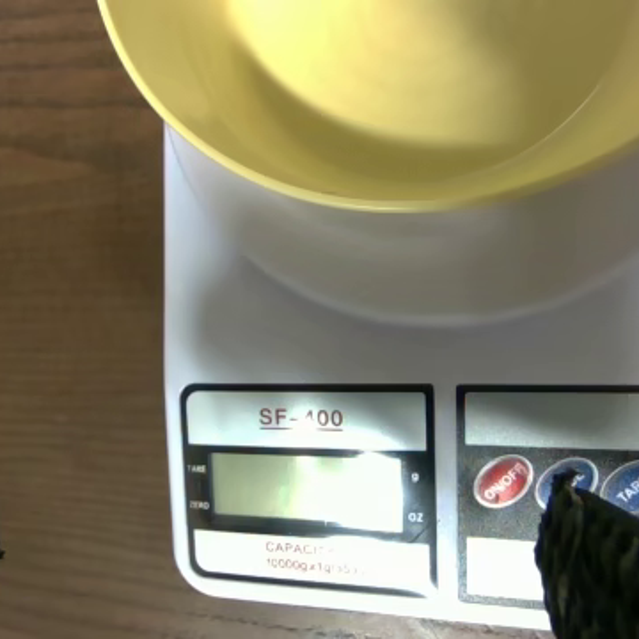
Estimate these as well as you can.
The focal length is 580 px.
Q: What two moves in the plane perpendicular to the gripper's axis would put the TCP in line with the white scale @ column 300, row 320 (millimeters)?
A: Right: 9 millimetres, up: 5 millimetres
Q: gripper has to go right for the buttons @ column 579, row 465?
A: Yes
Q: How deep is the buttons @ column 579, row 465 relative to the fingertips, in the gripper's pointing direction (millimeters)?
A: 37 millimetres
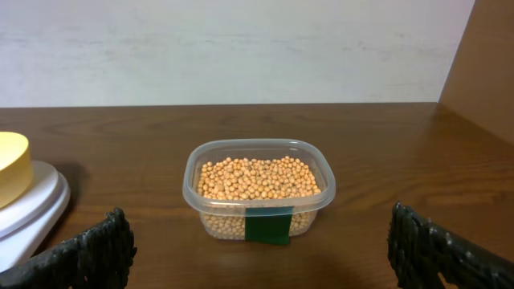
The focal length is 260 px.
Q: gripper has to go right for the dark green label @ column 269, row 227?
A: Yes
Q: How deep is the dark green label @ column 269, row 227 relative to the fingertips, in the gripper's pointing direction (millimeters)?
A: 139 millimetres
